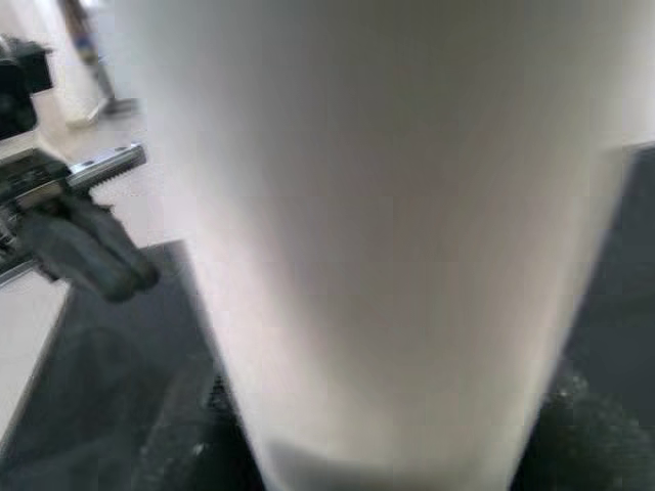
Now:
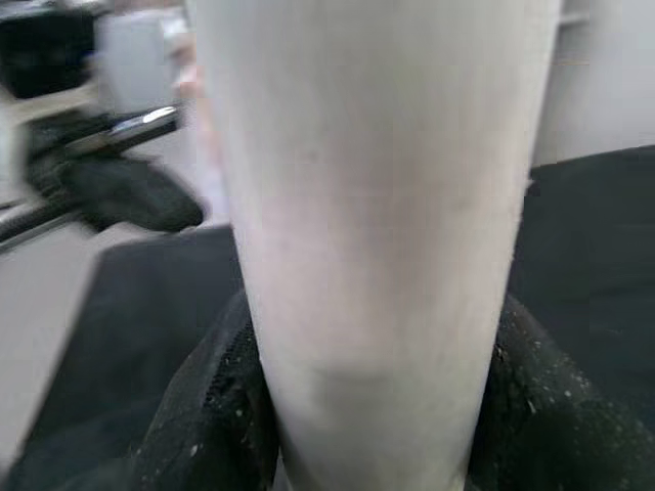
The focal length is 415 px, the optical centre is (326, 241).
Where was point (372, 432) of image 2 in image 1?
out of view
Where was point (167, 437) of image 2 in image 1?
on the gripper
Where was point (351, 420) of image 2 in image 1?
out of view
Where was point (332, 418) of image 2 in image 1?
out of view
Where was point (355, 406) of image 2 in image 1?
out of view
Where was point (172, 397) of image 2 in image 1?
on the gripper
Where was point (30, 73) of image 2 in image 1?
out of view
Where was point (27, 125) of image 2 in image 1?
out of view
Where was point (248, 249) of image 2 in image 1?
moved
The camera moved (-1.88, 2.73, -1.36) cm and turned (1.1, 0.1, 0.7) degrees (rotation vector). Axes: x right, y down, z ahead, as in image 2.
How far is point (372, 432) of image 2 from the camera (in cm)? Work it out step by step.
Same point in image 1: out of view, so can't triangulate
Depth ~ 5.7 cm
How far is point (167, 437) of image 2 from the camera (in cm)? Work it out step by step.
Same point in image 1: it moves with the camera, so can't triangulate
Depth ~ 5.5 cm
